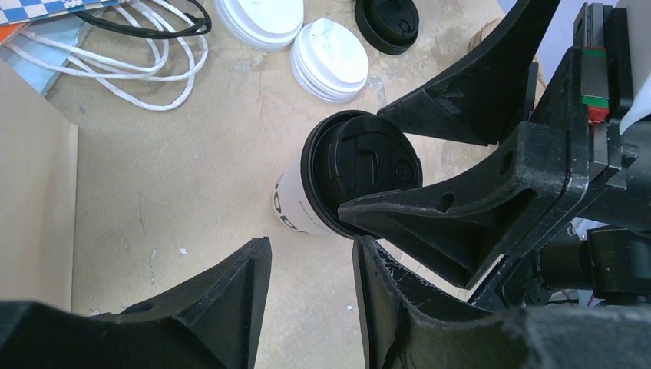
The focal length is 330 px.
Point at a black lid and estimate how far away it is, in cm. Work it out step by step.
Position in the image: (385, 17)
Edge pixels: (358, 27), (418, 27)
Size in pixels = 418 - 358 = 60 px
True size ~ 7.7 cm
Distance from the camera = focal length * true size / size in pixels = 330 * 7.7 / 60 = 42.4 cm
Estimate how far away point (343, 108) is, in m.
0.371
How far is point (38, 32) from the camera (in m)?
0.244
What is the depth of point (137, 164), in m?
0.267
